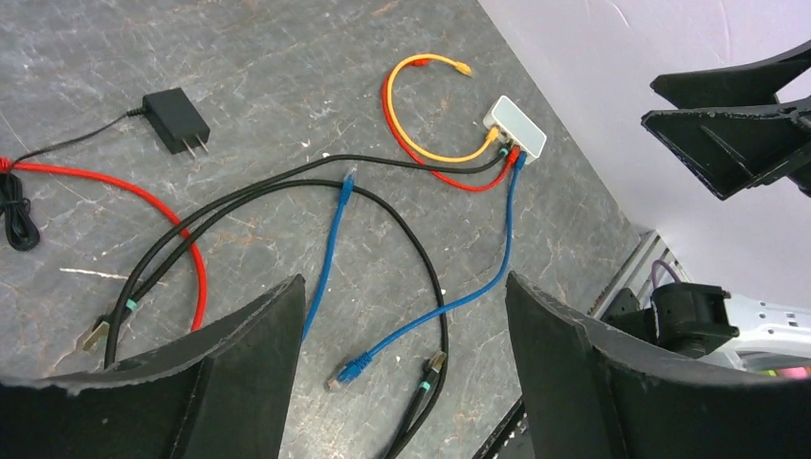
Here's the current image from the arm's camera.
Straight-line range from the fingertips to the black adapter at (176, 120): 319 millimeters.
